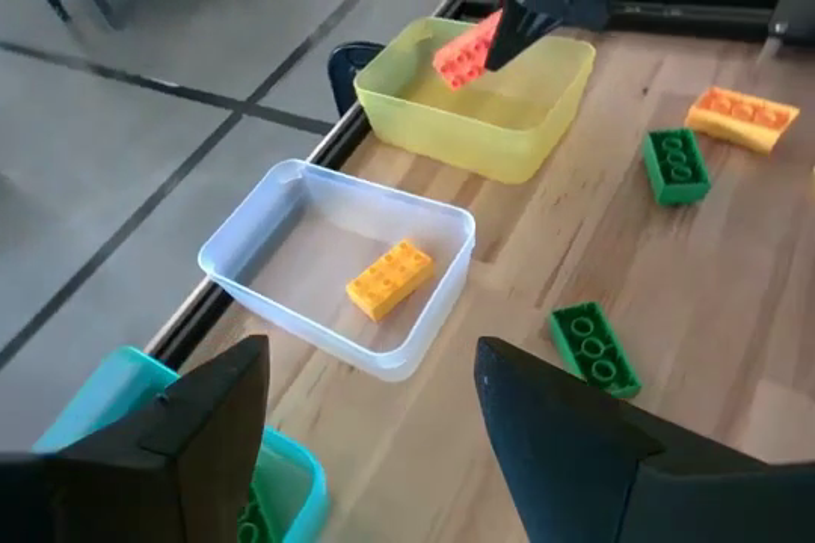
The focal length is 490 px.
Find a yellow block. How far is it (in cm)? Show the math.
Position in the image: (390, 279)
Opposite edges: (358, 306), (424, 252)
Size in the image = sqrt((424 - 358)**2 + (306 - 252)**2) = 85 px
Actual size ~ 6.8 cm
Distance from the camera = focal length * actual size / size in the image = 490 * 6.8 / 85 = 39.2 cm
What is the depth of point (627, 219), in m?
0.387
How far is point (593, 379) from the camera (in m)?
0.304
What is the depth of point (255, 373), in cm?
8.8
